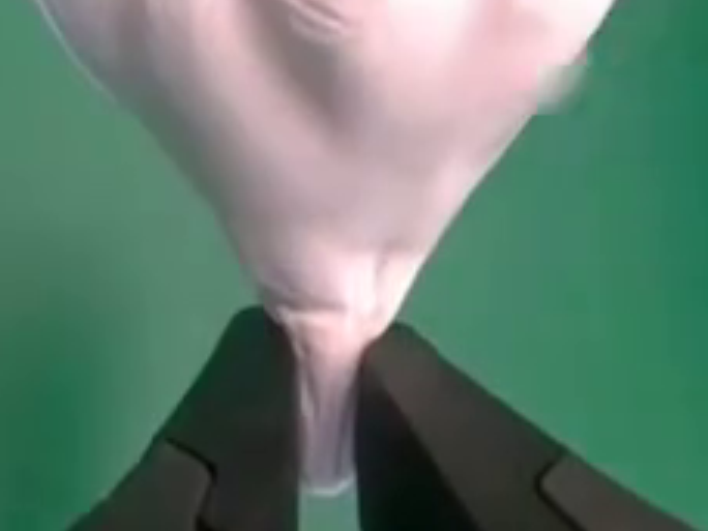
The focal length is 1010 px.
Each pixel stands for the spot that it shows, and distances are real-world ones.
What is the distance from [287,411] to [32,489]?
0.404 feet

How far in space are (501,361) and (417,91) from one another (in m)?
0.15

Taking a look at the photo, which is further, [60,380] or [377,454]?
[60,380]

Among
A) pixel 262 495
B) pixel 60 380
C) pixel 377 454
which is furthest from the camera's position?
pixel 60 380

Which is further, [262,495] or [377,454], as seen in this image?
[377,454]

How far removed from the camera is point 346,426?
0.10 metres

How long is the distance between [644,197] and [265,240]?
187 millimetres

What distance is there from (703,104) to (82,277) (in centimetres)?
17.7

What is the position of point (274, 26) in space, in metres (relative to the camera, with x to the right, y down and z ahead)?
(-0.007, -0.022, 0.090)

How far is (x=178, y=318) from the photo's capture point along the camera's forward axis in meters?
0.21

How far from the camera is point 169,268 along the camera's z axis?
8.27 inches

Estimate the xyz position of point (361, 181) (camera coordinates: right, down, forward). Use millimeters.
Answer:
(0, -8, 96)

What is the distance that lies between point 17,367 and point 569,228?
0.14 m

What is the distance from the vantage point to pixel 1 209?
199mm

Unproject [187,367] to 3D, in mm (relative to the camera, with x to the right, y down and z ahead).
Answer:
(-35, 21, 206)

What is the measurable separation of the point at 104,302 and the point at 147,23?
121mm

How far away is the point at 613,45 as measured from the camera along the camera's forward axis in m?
0.28

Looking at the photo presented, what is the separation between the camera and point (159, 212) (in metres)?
0.21

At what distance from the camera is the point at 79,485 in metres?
0.19

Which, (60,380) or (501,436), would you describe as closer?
(501,436)

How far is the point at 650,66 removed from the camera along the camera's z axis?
0.28 metres

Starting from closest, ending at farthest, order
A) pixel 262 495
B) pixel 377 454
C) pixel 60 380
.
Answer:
pixel 262 495 < pixel 377 454 < pixel 60 380

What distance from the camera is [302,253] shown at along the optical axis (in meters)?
0.10
